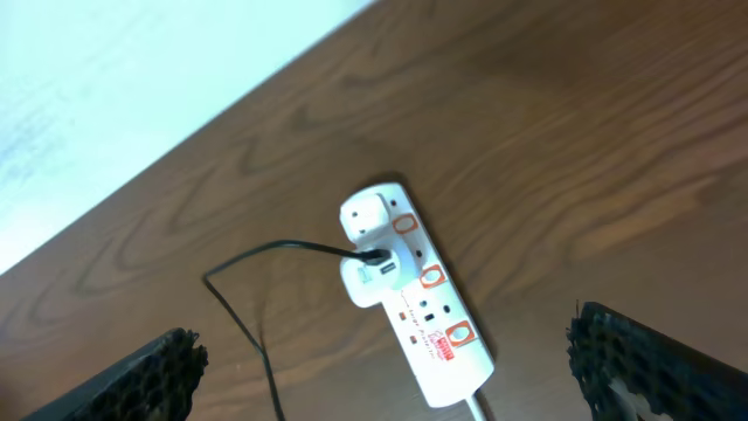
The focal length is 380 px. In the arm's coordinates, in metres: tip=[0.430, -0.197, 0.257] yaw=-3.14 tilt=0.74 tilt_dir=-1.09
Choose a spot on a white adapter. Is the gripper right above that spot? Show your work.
White adapter: pixel (409, 284)
Spot straight below the gripper: (488, 306)
Error right in the image ≈ -0.067 m
Error up in the image ≈ 0.019 m
Image right, in the arm's axes = (cos(yaw), sin(yaw)) = (cos(-3.14), sin(-3.14)) = (-1.000, -0.002)
Image up, in the arm's axes = (-sin(yaw), cos(yaw)) = (0.002, -1.000)
Move = error right · image right + error up · image up = -0.067 · (-1.000, -0.002) + 0.019 · (0.002, -1.000) = (0.067, -0.019) m
New position = tip + move = (0.430, -0.197) + (0.067, -0.019) = (0.497, -0.216) m
Distance to move = √(0.067² + (-0.019)²) = 0.070 m
Lined up (within 0.02 m)? 0.070 ≥ 0.02, so no
